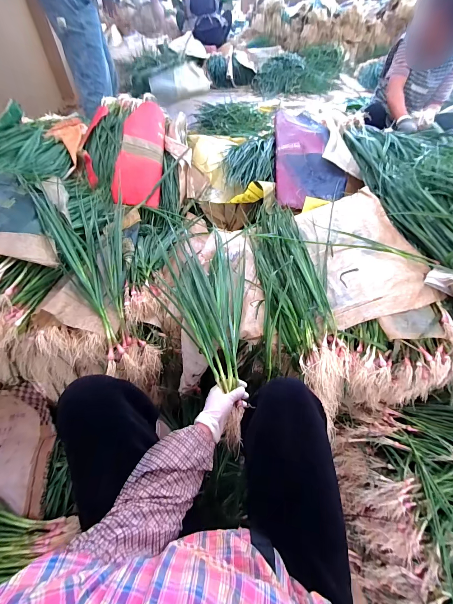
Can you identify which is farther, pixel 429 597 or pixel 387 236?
pixel 387 236

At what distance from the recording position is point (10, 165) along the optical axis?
2.746 ft

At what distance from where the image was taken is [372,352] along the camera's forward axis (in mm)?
684

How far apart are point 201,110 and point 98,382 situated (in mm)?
2589

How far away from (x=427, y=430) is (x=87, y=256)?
1.05 metres

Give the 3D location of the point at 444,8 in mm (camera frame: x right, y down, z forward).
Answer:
(1008, -1357, 1243)

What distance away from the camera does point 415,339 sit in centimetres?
70.1

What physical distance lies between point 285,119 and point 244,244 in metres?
0.75

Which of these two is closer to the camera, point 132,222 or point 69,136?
point 132,222

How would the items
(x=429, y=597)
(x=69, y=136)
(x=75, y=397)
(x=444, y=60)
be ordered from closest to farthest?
(x=75, y=397) < (x=429, y=597) < (x=69, y=136) < (x=444, y=60)

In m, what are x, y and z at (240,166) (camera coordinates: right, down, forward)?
(0.054, -0.521, 1.028)

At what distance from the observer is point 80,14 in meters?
1.30

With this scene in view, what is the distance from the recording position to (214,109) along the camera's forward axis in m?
2.34

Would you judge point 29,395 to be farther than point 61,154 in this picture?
No

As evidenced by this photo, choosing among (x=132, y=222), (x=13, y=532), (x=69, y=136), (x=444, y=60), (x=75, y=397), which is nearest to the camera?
(x=75, y=397)

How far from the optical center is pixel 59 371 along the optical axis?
0.72m

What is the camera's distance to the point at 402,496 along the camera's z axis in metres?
0.63

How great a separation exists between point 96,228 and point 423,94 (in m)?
1.93

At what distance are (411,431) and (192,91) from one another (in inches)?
100.81

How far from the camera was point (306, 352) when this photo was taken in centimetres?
69.0

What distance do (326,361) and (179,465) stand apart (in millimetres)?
394

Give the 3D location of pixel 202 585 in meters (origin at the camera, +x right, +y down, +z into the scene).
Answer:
(-0.022, 0.266, 0.252)

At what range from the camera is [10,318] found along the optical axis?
643 mm
